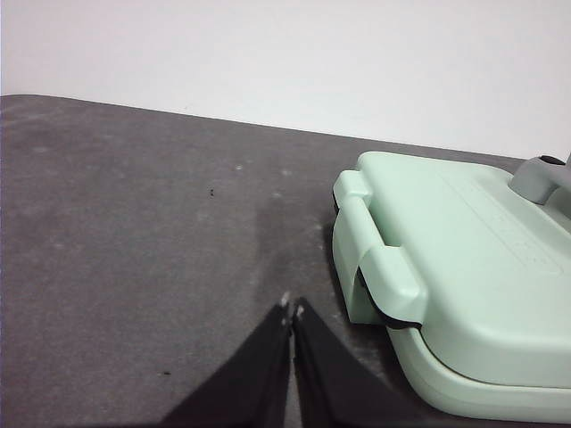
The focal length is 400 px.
As far as I can tell, pixel (515, 199) is 34.8 cm from the camera.
Weighing pixel (80, 192) against pixel (390, 349) for camera distance, the nearer is pixel (390, 349).
Pixel (80, 192) lies at a distance from pixel (515, 199) of about 40.4 cm.
